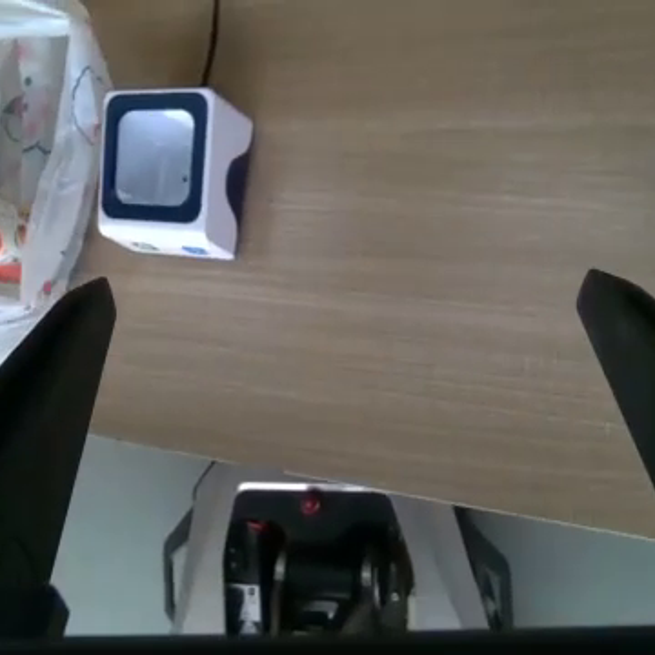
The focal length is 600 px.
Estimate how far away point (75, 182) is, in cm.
46.7
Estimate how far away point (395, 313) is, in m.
0.407
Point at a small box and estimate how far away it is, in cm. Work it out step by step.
Pixel: (179, 137)
Edges: (171, 253), (179, 89)
Size in pixels = √((179 − 171)² + (253 − 89)²) = 164 px
Real size ≈ 11.4 cm
Distance = focal length × real size / size in pixels = 600 × 11.4 / 164 = 41.7 cm
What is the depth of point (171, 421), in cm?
45.5
